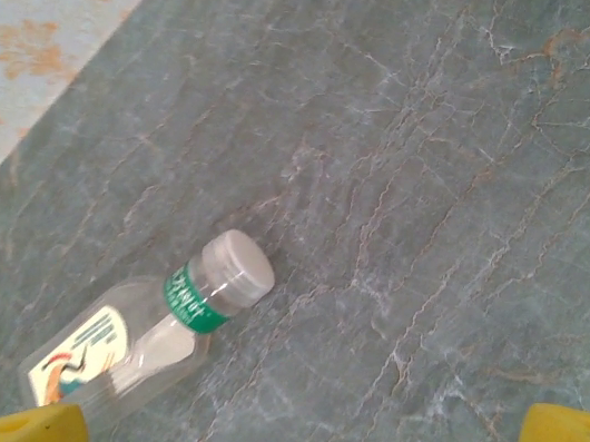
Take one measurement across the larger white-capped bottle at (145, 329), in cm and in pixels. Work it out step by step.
True size: about 6.7 cm
Opposite edges: (116, 286), (179, 379)
Size in the image = sqrt((179 - 116)^2 + (379 - 286)^2) = 112 px
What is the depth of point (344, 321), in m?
0.24
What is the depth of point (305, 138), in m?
0.27
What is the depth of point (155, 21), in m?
0.34
